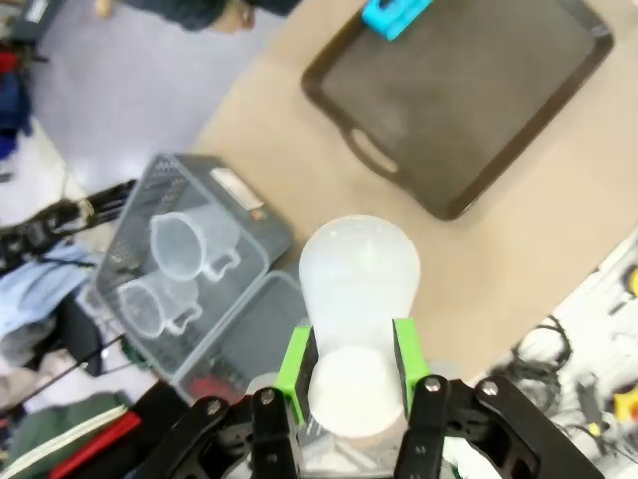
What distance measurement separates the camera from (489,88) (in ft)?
1.372

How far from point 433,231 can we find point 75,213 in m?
1.167

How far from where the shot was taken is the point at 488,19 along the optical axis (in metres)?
0.390

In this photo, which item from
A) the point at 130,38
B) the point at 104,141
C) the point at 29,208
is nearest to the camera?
the point at 130,38

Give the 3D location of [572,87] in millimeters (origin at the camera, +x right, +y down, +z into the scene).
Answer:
(332, -209, 364)

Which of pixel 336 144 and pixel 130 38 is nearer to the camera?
pixel 336 144

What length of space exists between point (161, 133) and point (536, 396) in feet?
5.868

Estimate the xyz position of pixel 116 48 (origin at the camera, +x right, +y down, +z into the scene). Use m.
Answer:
(-1.129, -1.080, 1.553)

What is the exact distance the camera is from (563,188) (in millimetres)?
426

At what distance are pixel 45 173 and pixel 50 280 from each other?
926 millimetres

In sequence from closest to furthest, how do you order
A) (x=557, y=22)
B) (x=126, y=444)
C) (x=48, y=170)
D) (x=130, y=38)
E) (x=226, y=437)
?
(x=226, y=437)
(x=557, y=22)
(x=126, y=444)
(x=130, y=38)
(x=48, y=170)

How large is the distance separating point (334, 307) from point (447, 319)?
1.337 ft

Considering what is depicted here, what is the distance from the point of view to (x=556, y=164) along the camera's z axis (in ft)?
1.382

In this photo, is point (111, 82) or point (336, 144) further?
point (111, 82)

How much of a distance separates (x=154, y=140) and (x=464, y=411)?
184.3cm

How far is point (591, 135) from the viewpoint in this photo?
1.291 ft

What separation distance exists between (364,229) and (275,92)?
37.0 centimetres

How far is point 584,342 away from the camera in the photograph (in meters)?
0.591

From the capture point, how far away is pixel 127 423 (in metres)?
1.137

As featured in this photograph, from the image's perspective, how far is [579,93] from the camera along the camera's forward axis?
383mm

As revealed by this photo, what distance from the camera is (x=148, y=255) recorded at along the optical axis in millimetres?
641

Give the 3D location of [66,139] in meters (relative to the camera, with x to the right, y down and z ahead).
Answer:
(-1.595, -0.662, 1.796)

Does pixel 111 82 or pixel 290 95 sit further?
pixel 111 82
